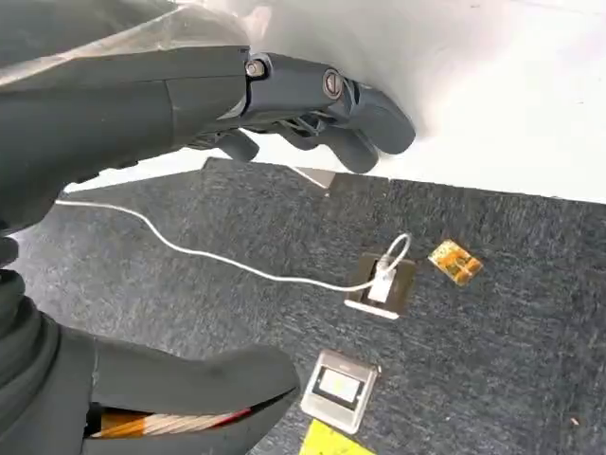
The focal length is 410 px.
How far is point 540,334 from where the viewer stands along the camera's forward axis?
61.3 centimetres

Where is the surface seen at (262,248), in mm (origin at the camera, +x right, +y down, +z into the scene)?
(-94, 50, 944)

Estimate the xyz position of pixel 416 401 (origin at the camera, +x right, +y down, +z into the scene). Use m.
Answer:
(0.178, 0.275, 0.638)

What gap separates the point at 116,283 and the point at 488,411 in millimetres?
963

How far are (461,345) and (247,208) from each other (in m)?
0.604

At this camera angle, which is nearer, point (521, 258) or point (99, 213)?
point (521, 258)

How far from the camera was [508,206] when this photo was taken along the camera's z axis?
73.8 centimetres

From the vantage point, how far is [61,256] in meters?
1.330

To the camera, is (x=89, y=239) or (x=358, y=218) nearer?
(x=358, y=218)

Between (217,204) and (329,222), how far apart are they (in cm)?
35.9

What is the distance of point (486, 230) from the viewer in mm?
732

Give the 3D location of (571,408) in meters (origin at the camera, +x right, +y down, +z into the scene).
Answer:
(0.366, 0.246, 0.550)

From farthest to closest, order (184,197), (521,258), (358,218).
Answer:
1. (184,197)
2. (358,218)
3. (521,258)

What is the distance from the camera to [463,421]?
0.596 m

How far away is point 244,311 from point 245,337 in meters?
0.061

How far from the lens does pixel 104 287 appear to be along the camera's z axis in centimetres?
113.9

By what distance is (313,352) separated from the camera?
2.491 ft

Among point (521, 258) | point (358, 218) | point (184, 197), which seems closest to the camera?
point (521, 258)

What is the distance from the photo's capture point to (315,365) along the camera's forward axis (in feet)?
2.439

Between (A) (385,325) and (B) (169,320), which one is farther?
(B) (169,320)

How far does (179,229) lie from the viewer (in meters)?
1.121

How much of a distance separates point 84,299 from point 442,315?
3.238 feet

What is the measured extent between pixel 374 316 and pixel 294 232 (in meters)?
0.281
